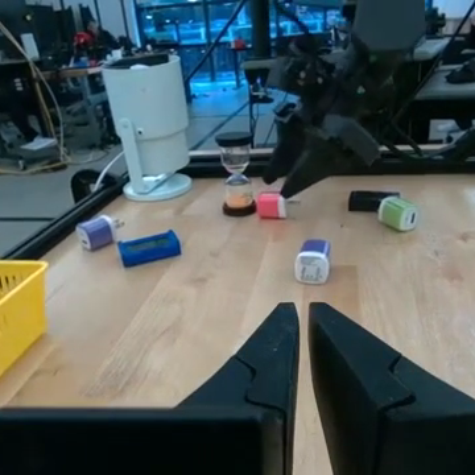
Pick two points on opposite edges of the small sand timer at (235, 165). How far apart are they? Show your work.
True size ≈ 10.2 cm
Endpoints: (233, 132), (238, 215)
Size in the image = √((238 − 233)² + (215 − 132)²) = 83 px
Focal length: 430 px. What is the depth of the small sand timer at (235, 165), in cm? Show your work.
Distance = focal length × true size / size in the image = 430 × 10.2 / 83 = 52.8 cm
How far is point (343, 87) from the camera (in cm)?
42.9
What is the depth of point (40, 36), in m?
3.678
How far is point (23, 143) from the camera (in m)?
3.880
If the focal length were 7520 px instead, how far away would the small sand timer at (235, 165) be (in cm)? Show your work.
Distance = focal length × true size / size in the image = 7520 × 10.2 / 83 = 924.1 cm
